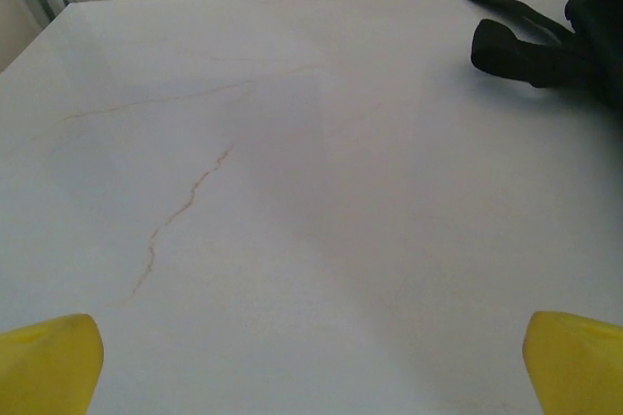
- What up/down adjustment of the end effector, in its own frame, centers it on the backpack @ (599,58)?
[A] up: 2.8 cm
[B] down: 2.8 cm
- A
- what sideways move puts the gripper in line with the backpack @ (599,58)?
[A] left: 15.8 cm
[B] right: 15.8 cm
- B
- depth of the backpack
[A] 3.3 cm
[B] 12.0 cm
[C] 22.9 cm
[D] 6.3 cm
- C
